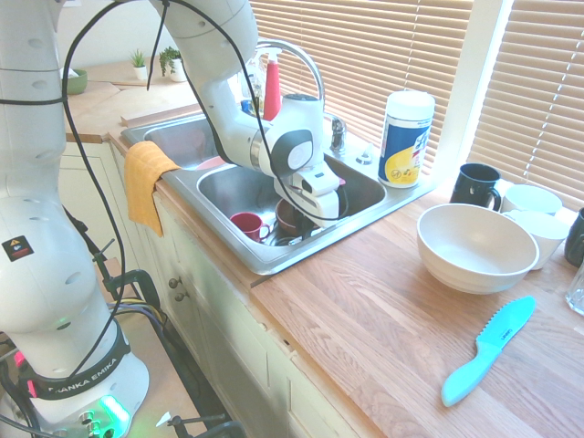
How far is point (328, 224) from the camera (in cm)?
73.8
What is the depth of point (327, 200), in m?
0.72
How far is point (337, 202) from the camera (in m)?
0.73
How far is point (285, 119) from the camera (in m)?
0.63
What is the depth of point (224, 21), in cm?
42.8
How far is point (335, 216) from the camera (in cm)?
74.1
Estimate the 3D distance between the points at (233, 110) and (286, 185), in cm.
22.6
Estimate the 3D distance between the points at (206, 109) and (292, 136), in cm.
15.1
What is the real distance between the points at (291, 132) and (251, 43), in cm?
18.1
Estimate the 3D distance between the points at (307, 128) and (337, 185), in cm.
13.3
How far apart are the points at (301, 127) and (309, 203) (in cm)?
17.4
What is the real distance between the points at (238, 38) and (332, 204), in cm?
36.9
